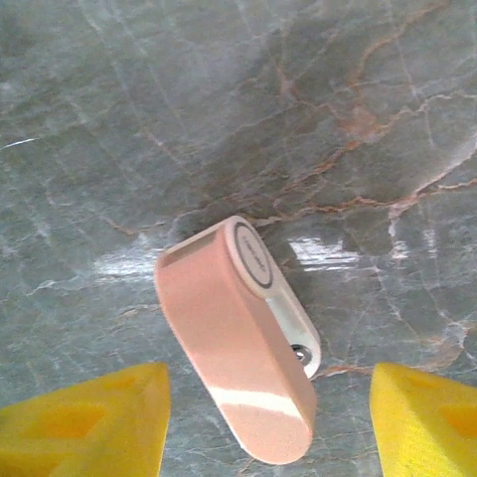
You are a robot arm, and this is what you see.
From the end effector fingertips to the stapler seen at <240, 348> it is 0.012 metres.
